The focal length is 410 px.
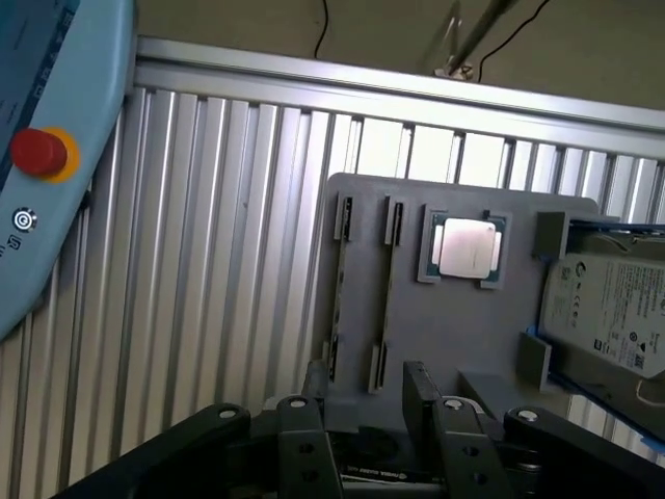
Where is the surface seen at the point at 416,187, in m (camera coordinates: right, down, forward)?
(0.065, -0.051, 0.312)

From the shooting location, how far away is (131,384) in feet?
1.090

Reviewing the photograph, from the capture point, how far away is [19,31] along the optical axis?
269 millimetres

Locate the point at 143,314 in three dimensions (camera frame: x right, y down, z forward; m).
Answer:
(-0.151, 0.048, 0.328)

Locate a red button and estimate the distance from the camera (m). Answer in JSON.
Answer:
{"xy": [42, 156], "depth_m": 0.258}

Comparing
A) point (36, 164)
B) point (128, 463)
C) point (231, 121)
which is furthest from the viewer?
point (231, 121)

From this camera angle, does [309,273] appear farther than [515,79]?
No

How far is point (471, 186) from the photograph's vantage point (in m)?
0.313

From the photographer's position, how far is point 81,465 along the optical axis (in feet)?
1.105

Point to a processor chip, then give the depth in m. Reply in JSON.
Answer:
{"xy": [464, 250], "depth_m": 0.300}

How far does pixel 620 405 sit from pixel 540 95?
0.750 feet

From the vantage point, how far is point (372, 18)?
1103 mm

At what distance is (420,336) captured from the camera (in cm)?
31.8

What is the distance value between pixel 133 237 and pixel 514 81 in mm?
1133

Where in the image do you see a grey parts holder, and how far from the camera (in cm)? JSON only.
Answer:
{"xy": [457, 333], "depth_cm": 31.8}

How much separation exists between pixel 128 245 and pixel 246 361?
0.132 m

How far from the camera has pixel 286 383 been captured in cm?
33.2

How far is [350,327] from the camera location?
0.319m

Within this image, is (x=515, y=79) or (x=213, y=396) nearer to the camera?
(x=213, y=396)

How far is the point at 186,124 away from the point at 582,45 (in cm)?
122.5
